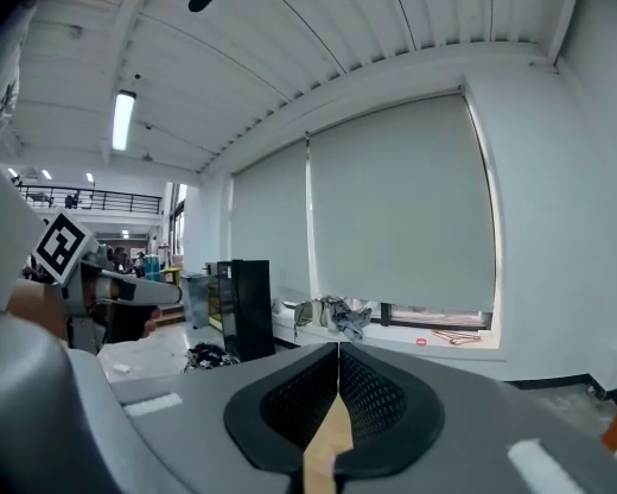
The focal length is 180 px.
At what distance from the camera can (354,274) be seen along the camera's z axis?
1.637 metres

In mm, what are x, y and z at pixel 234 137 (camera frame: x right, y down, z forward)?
(-1205, -1716, 2539)

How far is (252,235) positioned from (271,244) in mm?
459

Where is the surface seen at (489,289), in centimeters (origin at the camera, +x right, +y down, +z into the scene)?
(132.0, 30.4, 89.0)

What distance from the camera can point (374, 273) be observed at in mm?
1509

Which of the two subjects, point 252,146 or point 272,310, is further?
point 252,146

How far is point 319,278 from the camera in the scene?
1.898m

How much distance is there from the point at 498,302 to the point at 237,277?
212.1cm

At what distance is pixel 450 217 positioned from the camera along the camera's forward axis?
110.9 centimetres

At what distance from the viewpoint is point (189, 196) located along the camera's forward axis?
4233mm

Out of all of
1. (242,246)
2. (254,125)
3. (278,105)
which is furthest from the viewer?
(242,246)

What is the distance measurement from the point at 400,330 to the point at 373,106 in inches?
87.39

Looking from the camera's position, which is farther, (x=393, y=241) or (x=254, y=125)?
(x=254, y=125)

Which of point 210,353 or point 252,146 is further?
point 252,146

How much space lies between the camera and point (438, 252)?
1.165 meters

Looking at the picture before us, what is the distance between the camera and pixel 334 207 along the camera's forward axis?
1.799 m

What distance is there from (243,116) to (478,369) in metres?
3.631

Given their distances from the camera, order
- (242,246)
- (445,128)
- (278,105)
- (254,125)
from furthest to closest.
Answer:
(242,246) → (254,125) → (278,105) → (445,128)

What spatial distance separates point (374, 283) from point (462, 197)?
1035mm

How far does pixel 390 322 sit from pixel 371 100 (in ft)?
7.254

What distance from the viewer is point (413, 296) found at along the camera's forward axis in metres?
1.277

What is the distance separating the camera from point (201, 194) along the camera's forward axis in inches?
144.10

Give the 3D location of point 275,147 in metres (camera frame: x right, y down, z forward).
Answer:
(-0.488, -1.395, 2.372)
